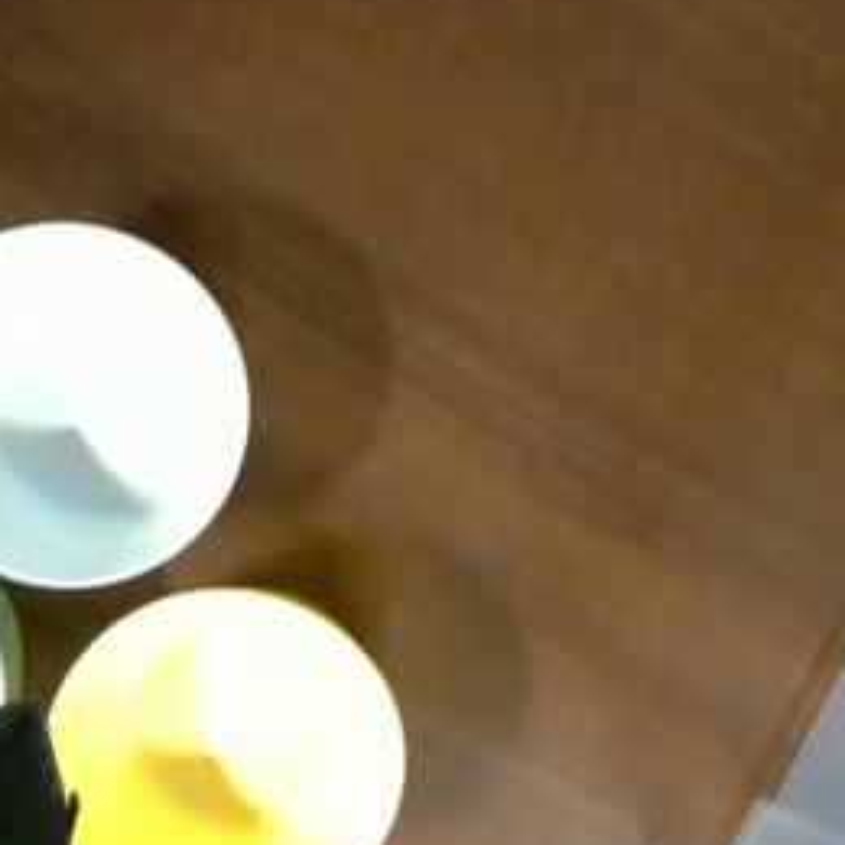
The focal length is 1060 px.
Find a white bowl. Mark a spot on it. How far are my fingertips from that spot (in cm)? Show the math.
Where the fingertips would meet: pixel (500, 757), depth ≈ 9.5 cm
White bowl: pixel (63, 385), depth ≈ 39.1 cm
Forward = object depth - fingertip depth = 39.1 - 9.5 = 29.6 cm
Right of the fingertips ≈ -16.5 cm
Down from the fingertips ≈ -3.3 cm
Total distance = √(forward² + right² + down²) = √(29.6² + (-16.5)² + (-3.3)²) = 34.0 cm
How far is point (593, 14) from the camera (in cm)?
39.8
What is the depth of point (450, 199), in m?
0.399
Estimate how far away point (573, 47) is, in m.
0.398
